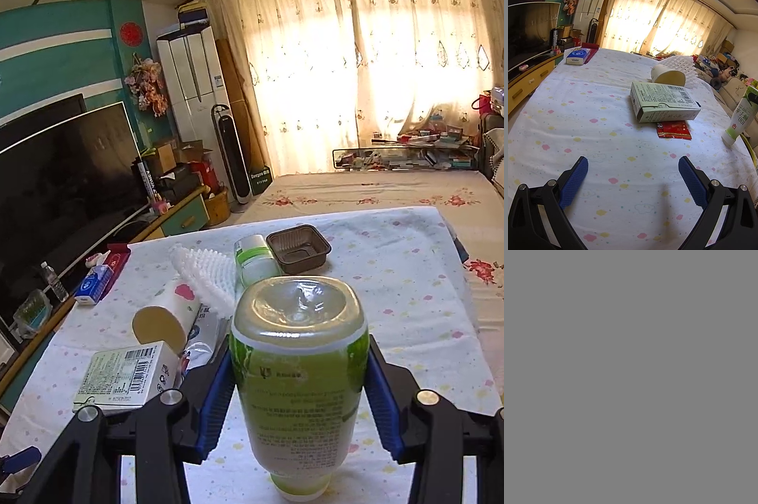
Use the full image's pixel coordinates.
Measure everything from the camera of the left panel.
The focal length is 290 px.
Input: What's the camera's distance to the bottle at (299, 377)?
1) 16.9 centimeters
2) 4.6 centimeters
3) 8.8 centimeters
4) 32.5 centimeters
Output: 3
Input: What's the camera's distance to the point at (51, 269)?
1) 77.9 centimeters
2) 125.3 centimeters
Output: 2
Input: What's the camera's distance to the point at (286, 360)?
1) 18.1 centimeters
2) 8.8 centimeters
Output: 2
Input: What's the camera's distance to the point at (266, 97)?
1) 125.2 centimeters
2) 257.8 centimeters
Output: 2
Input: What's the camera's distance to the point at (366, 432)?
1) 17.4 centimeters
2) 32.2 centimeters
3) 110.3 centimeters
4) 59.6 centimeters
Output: 1
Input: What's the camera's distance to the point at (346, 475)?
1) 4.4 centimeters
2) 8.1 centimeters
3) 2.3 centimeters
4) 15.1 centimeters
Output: 4
